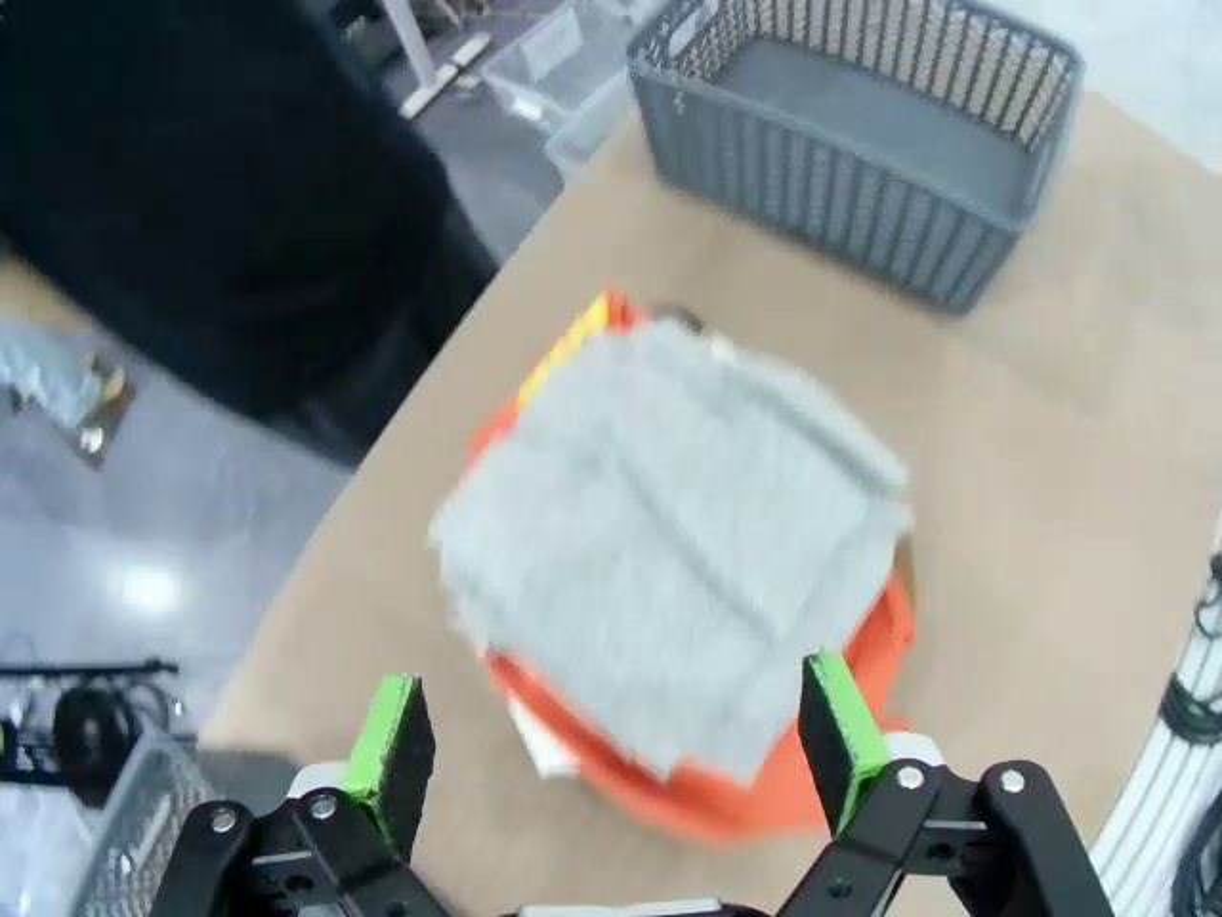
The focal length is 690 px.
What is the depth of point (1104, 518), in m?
0.398
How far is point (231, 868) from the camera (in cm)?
7.7
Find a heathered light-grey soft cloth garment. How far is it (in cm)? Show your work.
Location: (684, 520)
Endpoints: (559, 692), (795, 370)
Apparent size = √((795 − 559)² + (692 − 370)²) = 399 px
Actual size ≈ 17.1 cm
Depth = focal length × actual size ÷ apparent size = 690 × 17.1 ÷ 399 = 29.6 cm
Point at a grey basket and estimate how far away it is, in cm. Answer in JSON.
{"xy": [892, 132], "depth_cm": 50.8}
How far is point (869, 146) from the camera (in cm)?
50.8
